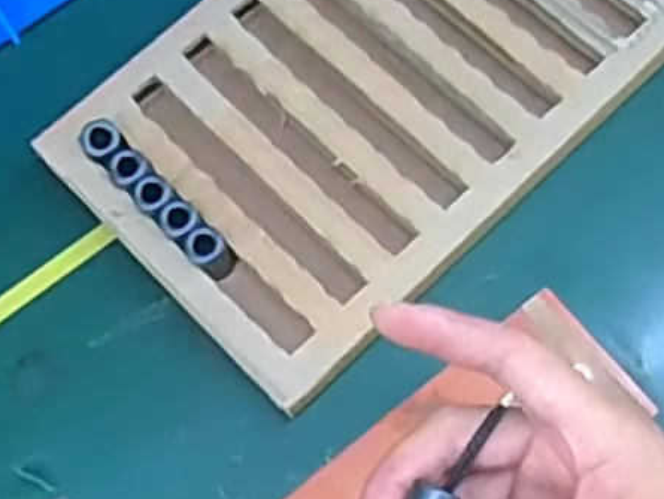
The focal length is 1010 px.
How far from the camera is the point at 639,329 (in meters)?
0.44

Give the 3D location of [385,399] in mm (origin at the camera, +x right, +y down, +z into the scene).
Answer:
(24, 65, 437)

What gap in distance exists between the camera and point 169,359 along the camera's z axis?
1.503 feet

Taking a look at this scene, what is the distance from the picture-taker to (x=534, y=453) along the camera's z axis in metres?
0.33

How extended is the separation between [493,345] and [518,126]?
0.519 ft

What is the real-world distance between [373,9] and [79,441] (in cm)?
24.0

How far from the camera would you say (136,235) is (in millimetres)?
451

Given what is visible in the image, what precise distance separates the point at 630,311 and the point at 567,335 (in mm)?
33

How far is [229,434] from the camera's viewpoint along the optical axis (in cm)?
44.5

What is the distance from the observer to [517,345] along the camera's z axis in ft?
1.07

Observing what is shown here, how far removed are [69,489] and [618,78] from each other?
30.7 cm

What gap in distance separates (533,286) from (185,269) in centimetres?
15.5

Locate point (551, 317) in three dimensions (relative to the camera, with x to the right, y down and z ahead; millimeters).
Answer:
(97, 30, 439)

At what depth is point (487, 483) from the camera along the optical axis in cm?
34.8

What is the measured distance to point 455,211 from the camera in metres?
0.44

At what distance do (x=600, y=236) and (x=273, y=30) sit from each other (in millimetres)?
186

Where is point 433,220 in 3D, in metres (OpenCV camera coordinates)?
(0.045, -0.013, 0.442)

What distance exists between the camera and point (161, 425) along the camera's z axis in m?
0.45
